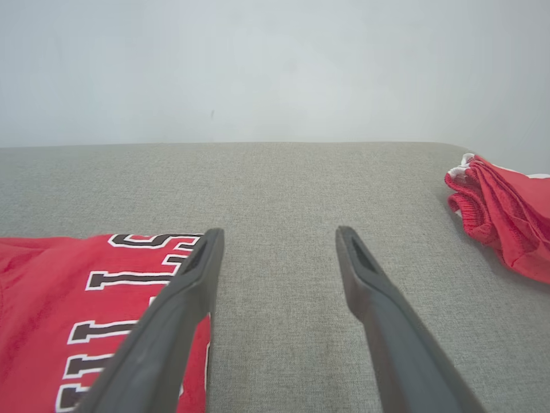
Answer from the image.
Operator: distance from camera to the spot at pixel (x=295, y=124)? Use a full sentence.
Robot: Relative to the camera, the spot at pixel (x=295, y=124) sits at a depth of 60.2 centimeters.
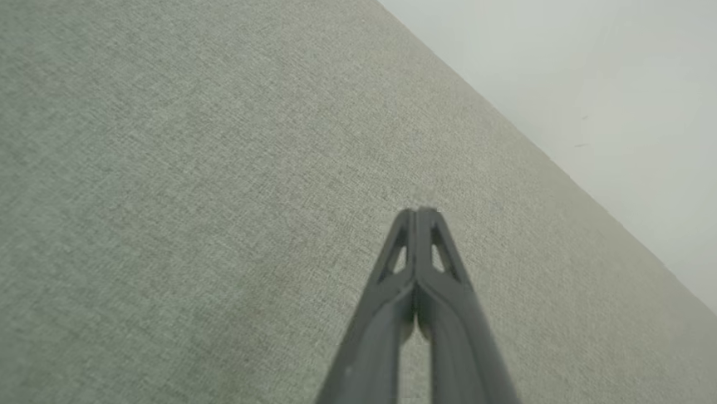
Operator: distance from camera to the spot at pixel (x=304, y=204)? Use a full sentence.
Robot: Relative to the camera, the spot at pixel (x=304, y=204) sits at a depth of 19.4 centimeters.
